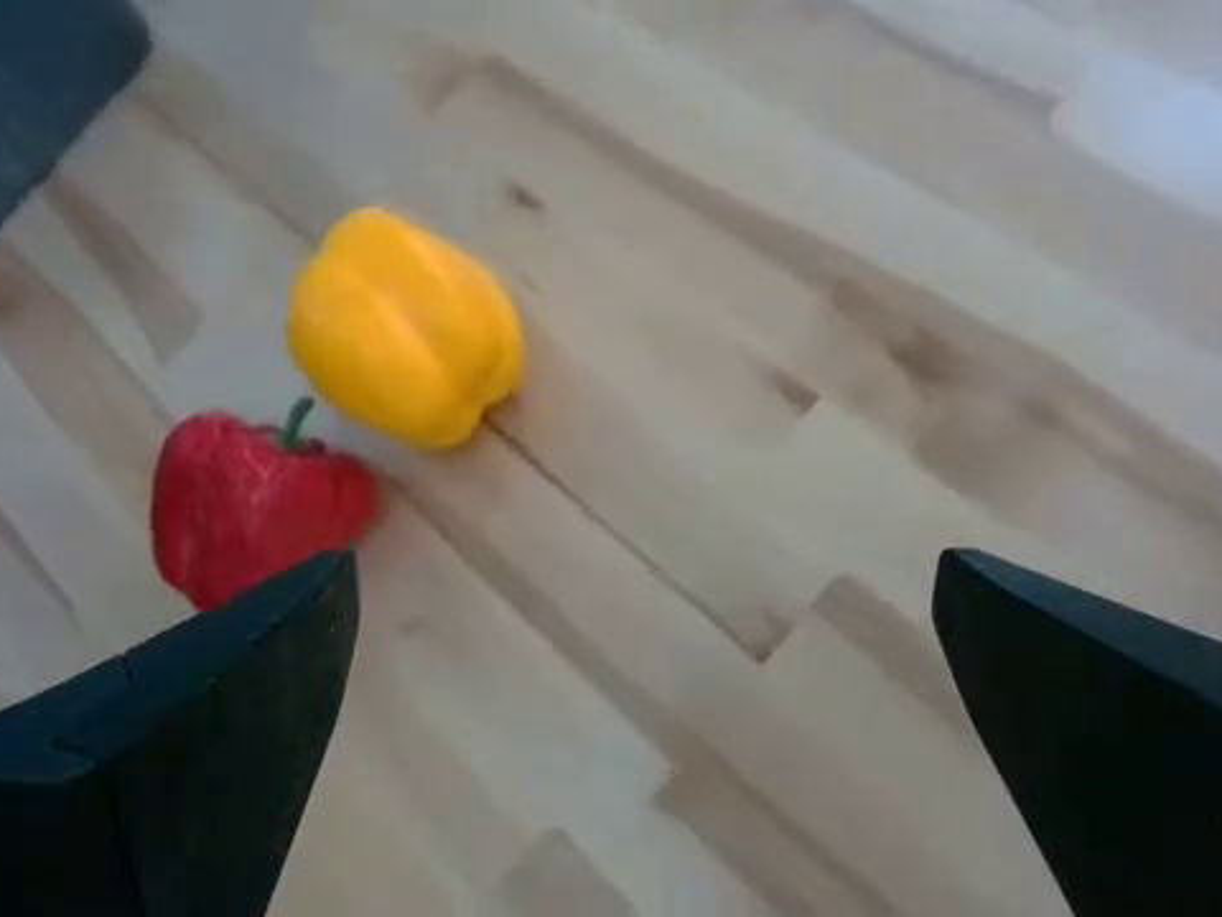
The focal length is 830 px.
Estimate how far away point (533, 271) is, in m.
0.35
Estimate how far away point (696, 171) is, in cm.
34.1
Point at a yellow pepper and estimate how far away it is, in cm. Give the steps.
Position in the image: (403, 322)
Edge pixels: (307, 268), (502, 398)
Size in pixels = √((502 − 307)² + (398 − 268)²) = 234 px
Actual size ≈ 8.1 cm
Distance from the camera = focal length × actual size ÷ size in pixels = 830 × 8.1 ÷ 234 = 28.7 cm
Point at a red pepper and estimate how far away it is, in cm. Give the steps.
Position in the image: (263, 497)
Edge pixels: (152, 536), (333, 454)
Size in pixels = √((333 − 152)² + (536 − 454)²) = 199 px
Actual size ≈ 7.1 cm
Distance from the camera = focal length × actual size ÷ size in pixels = 830 × 7.1 ÷ 199 = 29.6 cm
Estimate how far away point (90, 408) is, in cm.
38.3
